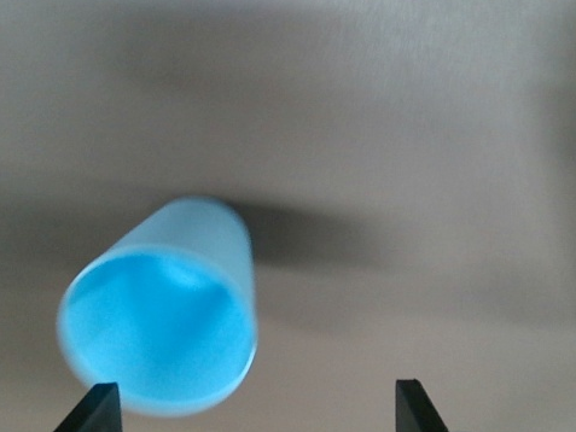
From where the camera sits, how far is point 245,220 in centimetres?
25.3

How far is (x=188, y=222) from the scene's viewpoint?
0.213 meters

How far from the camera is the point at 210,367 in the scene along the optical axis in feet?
0.700

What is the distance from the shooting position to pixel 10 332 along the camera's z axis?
0.936 ft

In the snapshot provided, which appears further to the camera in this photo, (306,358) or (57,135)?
(306,358)

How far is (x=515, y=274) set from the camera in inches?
10.30

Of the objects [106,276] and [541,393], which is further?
[541,393]

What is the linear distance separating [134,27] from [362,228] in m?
0.151

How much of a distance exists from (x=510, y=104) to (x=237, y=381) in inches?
7.13

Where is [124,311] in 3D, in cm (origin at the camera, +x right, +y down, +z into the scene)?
(-8.1, 4.8, 23.1)

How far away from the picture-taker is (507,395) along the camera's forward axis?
295mm

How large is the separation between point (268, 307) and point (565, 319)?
0.175 meters

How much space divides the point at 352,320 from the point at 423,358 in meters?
0.053

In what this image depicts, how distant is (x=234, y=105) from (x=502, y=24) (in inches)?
5.11

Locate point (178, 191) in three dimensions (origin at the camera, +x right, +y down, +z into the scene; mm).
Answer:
(-58, -13, 248)

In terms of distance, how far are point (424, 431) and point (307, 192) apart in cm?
14.8

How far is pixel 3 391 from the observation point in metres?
0.304

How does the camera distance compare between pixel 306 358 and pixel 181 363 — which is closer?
pixel 181 363

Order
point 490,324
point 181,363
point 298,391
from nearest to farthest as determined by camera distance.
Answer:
1. point 181,363
2. point 490,324
3. point 298,391

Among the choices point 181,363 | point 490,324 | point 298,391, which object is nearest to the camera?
point 181,363

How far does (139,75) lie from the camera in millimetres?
225

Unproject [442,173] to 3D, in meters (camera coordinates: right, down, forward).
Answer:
(0.079, -0.022, 0.240)

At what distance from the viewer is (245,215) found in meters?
0.252
